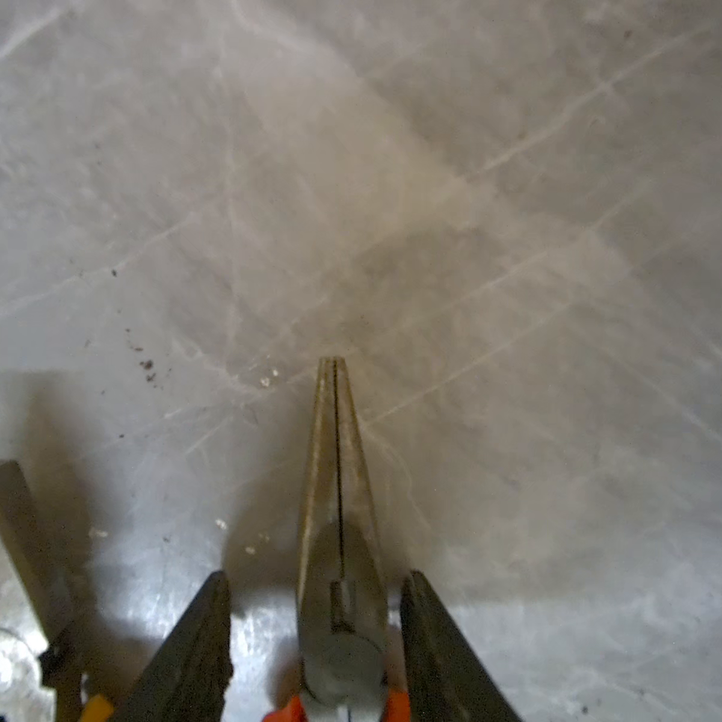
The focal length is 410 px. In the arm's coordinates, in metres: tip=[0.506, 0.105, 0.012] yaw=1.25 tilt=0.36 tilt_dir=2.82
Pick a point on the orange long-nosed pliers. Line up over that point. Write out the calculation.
Orange long-nosed pliers: at (336, 500)
Where the gripper would land: (311, 594)
Offset right in the image ~ 0.004 m
Offset up in the image ~ 0.028 m
Image right, in the arm's axes = (cos(yaw), sin(yaw)) = (cos(1.25), sin(1.25)) = (0.315, 0.949)
Image up, in the arm's axes = (-sin(yaw), cos(yaw)) = (-0.949, 0.315)
Move = offset right * image right + offset up * image up = 0.004 * (0.315, 0.949) + 0.028 * (-0.949, 0.315) = (-0.025, 0.013) m
New position = tip + move = (0.506, 0.105) + (-0.025, 0.013) = (0.481, 0.118) m
Length of the move = sqrt((-0.025)**2 + 0.013**2) = 0.028 m
Lined up already (within 0.02 m)? 0.028 >= 0.02, so no
